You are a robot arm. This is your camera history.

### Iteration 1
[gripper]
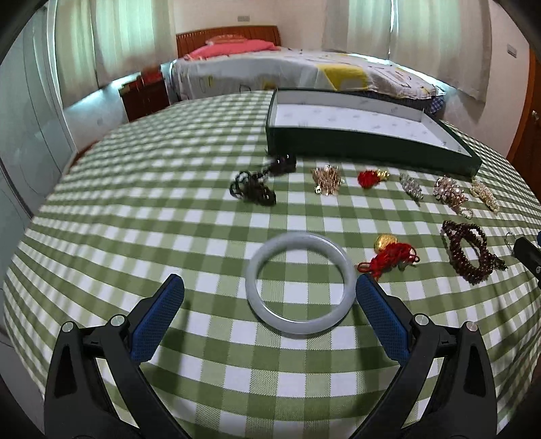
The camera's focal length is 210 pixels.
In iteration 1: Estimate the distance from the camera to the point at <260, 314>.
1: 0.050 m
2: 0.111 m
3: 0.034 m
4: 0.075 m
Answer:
2: 0.111 m
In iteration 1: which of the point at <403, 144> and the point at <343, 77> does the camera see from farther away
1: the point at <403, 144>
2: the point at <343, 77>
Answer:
2: the point at <343, 77>

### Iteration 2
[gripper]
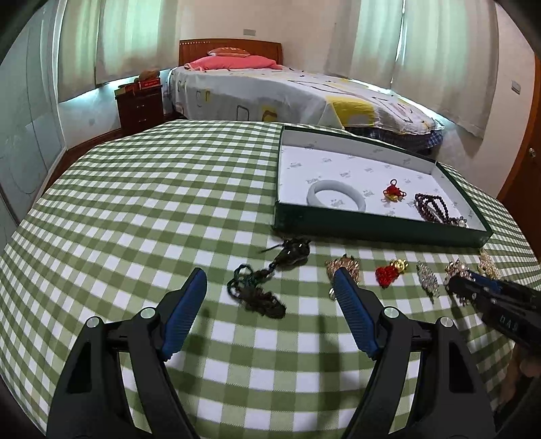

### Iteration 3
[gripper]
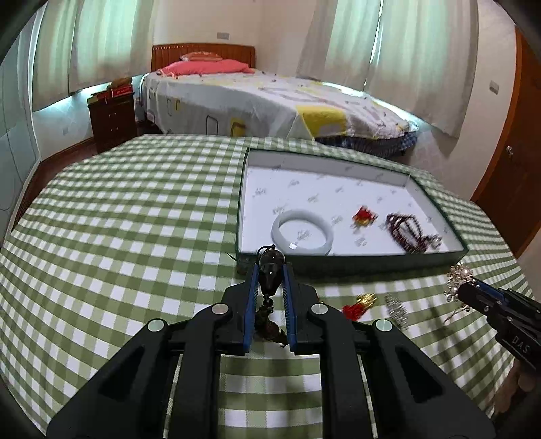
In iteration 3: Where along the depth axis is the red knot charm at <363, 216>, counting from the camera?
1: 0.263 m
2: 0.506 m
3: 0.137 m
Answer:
1: 0.263 m
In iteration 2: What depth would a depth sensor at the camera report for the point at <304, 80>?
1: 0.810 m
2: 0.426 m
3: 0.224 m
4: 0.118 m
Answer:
1: 0.810 m

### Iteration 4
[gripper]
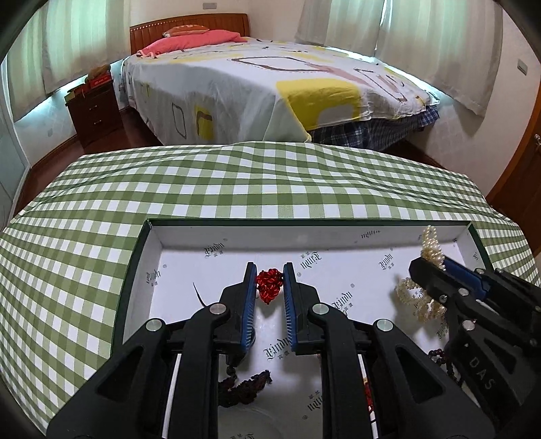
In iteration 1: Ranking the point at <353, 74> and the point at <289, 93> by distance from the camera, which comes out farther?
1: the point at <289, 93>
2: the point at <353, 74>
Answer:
2: the point at <353, 74>
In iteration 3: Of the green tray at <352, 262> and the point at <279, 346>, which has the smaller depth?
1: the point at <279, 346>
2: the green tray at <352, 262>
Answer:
1: the point at <279, 346>
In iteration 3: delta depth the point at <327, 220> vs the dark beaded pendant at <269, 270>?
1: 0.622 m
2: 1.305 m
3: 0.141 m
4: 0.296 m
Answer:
3: 0.141 m
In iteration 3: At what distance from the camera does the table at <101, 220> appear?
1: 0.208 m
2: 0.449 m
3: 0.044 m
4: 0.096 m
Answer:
1: 0.208 m
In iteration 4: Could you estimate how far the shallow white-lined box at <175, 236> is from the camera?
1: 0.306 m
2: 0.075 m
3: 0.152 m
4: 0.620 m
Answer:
3: 0.152 m
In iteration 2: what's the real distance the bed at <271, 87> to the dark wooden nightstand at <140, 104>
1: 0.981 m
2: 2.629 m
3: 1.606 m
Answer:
3: 1.606 m
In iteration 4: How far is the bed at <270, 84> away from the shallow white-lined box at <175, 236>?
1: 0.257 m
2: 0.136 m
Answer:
1: 0.257 m
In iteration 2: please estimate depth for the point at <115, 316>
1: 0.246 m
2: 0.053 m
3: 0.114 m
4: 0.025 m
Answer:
3: 0.114 m
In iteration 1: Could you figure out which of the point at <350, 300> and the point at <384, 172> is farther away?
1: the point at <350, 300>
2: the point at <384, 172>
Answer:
2: the point at <384, 172>
